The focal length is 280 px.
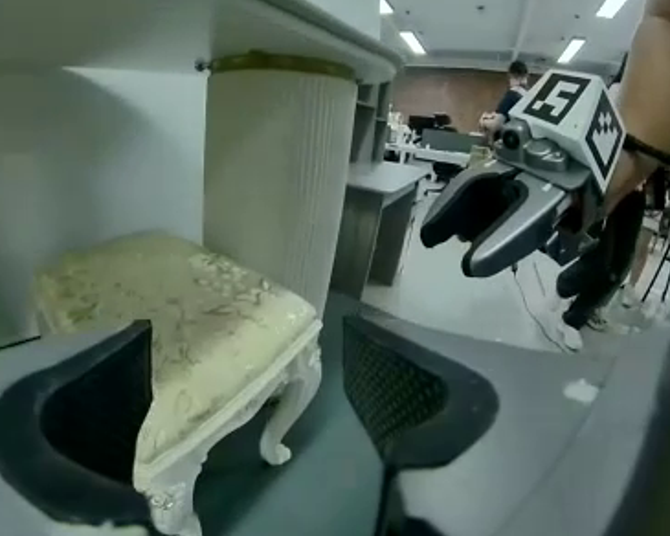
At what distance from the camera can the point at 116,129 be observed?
0.480m

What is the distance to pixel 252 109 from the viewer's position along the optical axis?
35.1 cm

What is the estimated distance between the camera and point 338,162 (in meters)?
0.435

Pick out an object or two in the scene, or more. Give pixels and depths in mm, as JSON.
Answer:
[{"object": "stool", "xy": [202, 316], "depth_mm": 309}]

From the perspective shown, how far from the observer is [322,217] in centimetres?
45.8

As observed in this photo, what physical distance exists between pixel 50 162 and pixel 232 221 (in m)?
0.486

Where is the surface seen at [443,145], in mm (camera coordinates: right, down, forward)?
(1464, -1469, 3432)

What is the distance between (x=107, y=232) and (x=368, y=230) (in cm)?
91.5

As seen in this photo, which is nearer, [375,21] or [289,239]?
[289,239]

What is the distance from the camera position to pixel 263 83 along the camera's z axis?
33.1 cm

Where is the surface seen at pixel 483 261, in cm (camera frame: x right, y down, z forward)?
(11.4, -0.1, 21.9)

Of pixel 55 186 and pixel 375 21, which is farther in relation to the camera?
pixel 375 21

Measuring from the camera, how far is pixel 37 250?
1.433 feet

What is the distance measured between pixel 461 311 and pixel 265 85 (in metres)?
1.804

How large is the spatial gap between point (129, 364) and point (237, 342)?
0.241 meters

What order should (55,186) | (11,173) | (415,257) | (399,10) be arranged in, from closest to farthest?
(11,173), (55,186), (415,257), (399,10)

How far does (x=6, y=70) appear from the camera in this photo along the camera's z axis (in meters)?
0.195

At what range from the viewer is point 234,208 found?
437 millimetres
